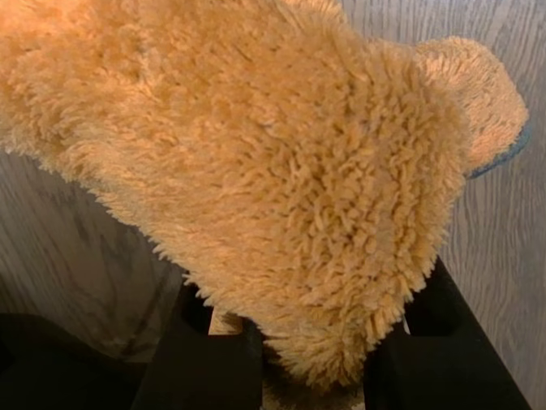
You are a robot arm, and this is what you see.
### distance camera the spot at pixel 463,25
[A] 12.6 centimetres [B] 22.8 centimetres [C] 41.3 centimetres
[C]

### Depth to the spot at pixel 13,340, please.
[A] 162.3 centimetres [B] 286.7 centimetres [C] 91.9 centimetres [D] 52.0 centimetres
[D]

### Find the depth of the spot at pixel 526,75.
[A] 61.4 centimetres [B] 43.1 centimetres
[B]

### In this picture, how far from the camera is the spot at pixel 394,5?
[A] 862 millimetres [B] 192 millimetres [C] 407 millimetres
[C]

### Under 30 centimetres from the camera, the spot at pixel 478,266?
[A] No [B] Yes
[A]

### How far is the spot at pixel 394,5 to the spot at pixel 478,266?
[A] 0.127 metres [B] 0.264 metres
[B]

